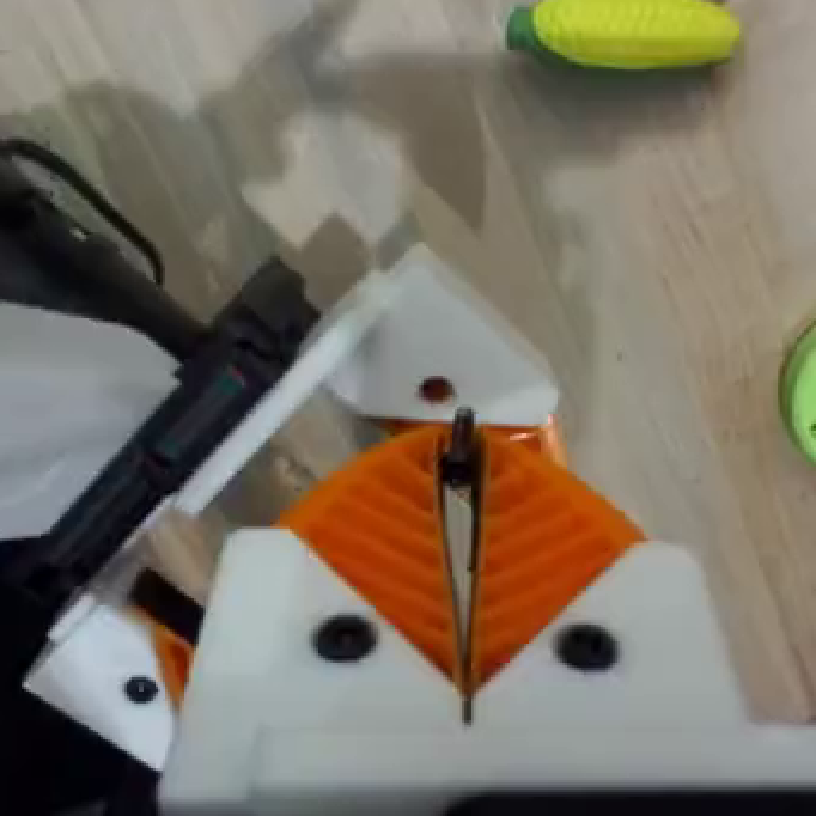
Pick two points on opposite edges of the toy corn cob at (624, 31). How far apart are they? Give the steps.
True size ≈ 9.1 cm
Edge pixels: (508, 31), (738, 31)
Size in pixels = 738 - 508 = 230 px
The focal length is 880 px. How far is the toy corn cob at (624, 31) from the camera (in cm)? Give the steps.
Distance = focal length · true size / size in pixels = 880 · 9.1 / 230 = 34.8 cm
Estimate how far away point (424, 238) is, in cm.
39.2
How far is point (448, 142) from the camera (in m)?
0.378
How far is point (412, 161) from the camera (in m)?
0.381
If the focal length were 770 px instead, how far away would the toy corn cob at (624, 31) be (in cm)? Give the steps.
Distance = focal length · true size / size in pixels = 770 · 9.1 / 230 = 30.5 cm
